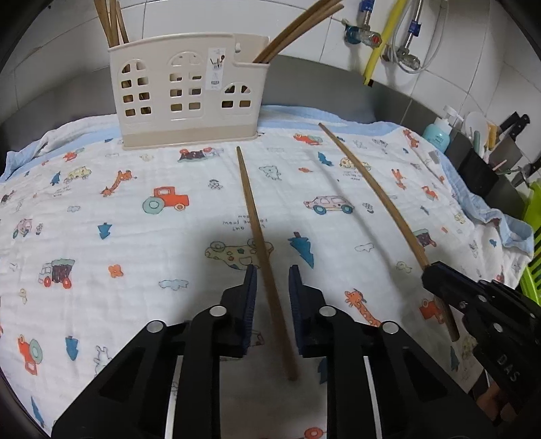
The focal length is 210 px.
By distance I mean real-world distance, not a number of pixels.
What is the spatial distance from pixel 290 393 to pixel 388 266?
0.454 feet

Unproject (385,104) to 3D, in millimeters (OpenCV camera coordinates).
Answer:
(286, -289, 412)

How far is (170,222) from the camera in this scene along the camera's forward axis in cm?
16.1

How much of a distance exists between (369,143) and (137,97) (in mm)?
380

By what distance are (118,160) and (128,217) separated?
4.19 inches

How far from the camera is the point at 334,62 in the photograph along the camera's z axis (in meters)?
0.327

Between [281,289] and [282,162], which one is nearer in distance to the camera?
[281,289]

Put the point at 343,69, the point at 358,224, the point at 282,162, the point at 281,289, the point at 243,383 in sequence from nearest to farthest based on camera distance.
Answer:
the point at 243,383 < the point at 281,289 < the point at 358,224 < the point at 282,162 < the point at 343,69

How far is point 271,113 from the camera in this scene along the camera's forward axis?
1.105 ft

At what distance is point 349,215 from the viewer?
0.672 feet

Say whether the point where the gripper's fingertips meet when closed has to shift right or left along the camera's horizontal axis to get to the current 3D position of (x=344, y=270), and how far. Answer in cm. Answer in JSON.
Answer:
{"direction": "right", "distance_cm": 5.9}

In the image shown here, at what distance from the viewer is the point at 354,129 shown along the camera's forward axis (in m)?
0.379

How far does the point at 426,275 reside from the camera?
0.110 metres

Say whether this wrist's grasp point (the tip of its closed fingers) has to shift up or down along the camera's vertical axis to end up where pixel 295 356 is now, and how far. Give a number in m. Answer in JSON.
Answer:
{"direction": "down", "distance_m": 0.053}

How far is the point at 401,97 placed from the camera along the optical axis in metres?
0.403

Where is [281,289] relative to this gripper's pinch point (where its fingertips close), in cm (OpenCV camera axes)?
(0.6, 1.5, 1.1)

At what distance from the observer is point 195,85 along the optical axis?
0.609 ft

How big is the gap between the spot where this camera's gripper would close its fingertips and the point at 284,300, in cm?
2.4

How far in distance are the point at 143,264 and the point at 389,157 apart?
1.275 ft

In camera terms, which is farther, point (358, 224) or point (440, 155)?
point (440, 155)

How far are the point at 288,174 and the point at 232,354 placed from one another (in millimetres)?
196

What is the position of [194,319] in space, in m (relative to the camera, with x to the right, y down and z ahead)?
(-0.031, 0.040, 0.072)

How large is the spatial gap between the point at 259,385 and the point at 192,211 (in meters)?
0.145

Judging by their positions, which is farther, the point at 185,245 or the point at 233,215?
the point at 233,215

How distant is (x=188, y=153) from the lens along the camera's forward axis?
0.739 ft

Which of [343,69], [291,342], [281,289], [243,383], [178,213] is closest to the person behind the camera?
[243,383]

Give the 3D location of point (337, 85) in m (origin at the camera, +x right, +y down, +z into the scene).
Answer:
(0.133, -0.274, 0.350)
